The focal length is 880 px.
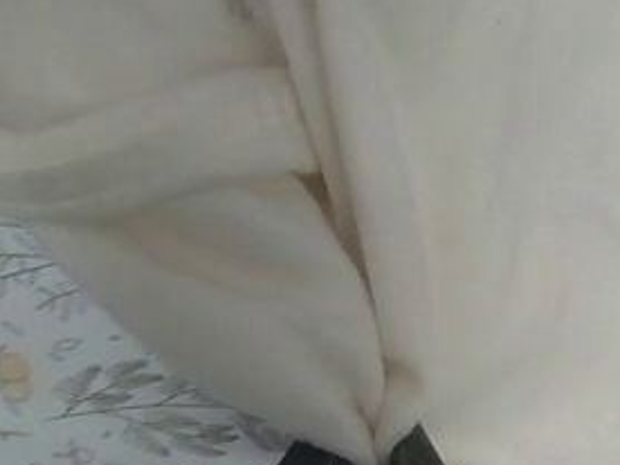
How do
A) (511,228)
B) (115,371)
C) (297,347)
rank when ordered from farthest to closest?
(115,371), (511,228), (297,347)

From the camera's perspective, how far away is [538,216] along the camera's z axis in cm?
17.6

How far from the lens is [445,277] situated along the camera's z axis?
16.6 centimetres

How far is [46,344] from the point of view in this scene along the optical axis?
282mm

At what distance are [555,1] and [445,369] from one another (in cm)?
7.7

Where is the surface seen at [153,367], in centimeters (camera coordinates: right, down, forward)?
(-4.9, 4.3, 27.9)

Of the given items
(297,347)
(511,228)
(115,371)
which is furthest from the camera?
(115,371)

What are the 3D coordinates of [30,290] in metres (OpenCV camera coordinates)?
(-0.086, 0.019, 0.279)

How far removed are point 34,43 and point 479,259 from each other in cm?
9.2

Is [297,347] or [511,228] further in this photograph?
[511,228]

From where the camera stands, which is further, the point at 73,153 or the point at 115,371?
the point at 115,371

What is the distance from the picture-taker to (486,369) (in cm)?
16.8

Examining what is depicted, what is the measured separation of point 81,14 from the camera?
0.170 m

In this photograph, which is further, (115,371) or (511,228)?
(115,371)

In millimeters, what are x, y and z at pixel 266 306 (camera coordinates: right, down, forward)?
(-7, 12, 142)

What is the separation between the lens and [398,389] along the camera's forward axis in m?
0.146

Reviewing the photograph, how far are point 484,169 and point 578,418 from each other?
0.182 ft

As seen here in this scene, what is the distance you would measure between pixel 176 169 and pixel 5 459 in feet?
0.603

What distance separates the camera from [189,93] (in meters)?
0.160

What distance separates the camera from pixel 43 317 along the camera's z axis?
0.919 ft

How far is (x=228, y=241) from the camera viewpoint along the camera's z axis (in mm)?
149

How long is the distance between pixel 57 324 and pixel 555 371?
16.6 cm

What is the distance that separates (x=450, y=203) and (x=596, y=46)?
4.8 centimetres
